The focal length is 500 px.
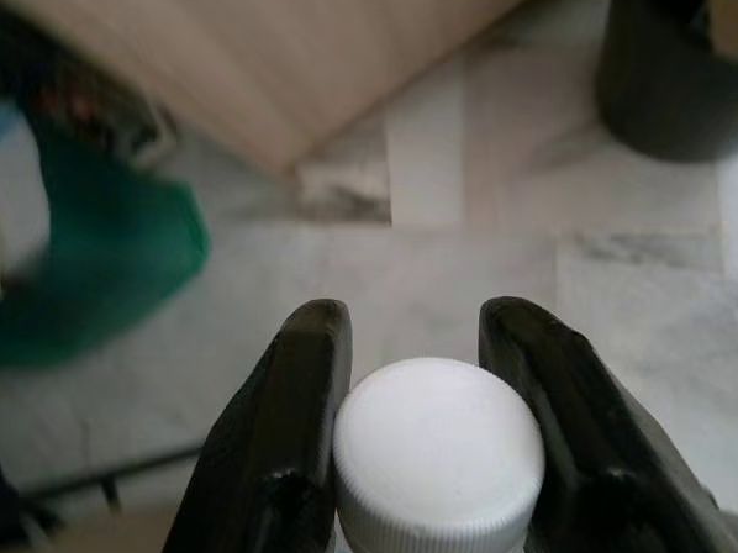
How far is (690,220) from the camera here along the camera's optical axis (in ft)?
2.082

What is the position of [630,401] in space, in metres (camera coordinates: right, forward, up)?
(0.033, 0.063, -0.016)

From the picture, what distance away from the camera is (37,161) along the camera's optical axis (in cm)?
64.1

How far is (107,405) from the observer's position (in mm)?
839

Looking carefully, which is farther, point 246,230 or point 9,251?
point 246,230

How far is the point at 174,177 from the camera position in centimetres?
87.7

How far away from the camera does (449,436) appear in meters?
0.064

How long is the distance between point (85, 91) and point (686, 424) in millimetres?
974

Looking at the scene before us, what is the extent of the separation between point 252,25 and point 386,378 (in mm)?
466

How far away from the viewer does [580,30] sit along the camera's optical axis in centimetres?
79.5

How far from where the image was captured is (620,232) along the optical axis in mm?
658

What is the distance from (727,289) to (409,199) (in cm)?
43.4

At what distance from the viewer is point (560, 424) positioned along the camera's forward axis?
60mm

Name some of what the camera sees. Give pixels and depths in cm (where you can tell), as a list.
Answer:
- white cap (436, 447): 6.3 cm
- grey marble floor (497, 257)

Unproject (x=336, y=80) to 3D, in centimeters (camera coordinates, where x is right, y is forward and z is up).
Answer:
(-3.9, 59.0, 23.3)

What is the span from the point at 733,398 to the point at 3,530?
3.549 ft

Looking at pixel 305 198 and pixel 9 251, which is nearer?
pixel 9 251
